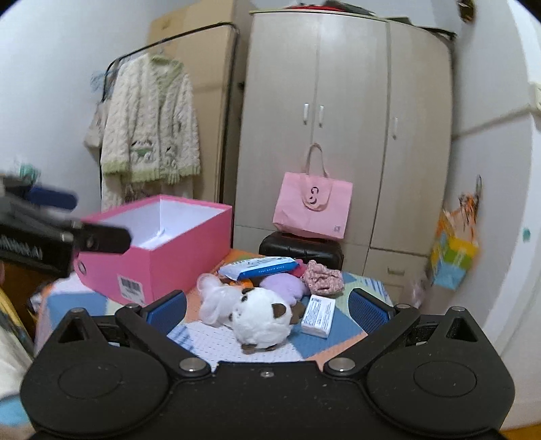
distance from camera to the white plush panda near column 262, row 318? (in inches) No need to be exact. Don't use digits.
eleven inches
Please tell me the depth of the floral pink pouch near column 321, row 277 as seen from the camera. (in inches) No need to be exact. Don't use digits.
seventeen inches
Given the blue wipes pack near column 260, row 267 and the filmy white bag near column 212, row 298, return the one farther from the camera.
the blue wipes pack
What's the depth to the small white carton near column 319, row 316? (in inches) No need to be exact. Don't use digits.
fourteen inches
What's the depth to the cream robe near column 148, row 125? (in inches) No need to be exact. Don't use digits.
forty inches
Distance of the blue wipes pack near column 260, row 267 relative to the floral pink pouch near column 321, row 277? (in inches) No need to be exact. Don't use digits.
four inches
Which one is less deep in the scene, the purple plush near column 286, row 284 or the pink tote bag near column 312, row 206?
the purple plush
